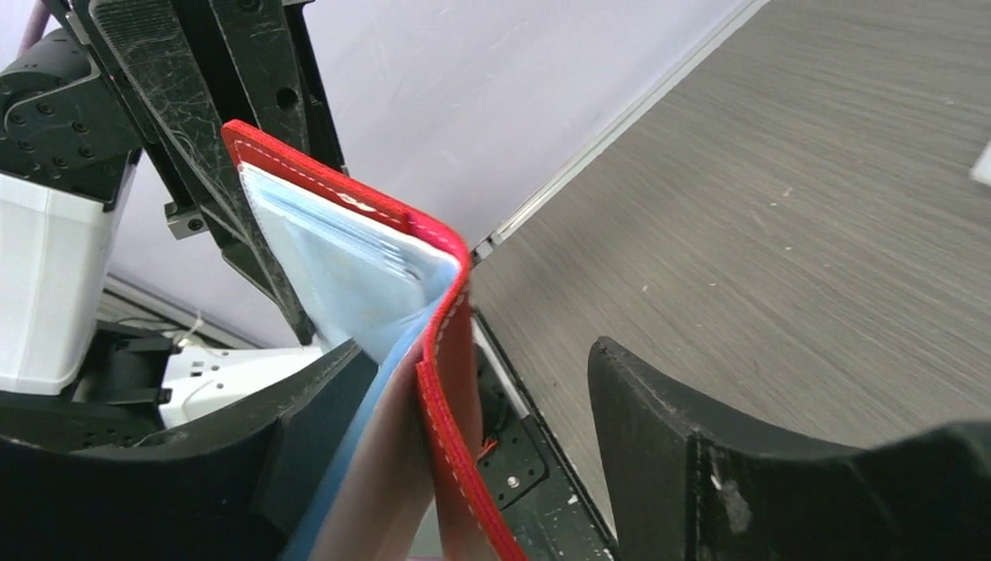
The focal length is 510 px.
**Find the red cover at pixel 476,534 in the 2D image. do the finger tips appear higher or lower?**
Higher.

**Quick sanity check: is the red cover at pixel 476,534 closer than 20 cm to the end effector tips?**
Yep.

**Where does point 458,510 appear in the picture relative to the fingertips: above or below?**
Below.

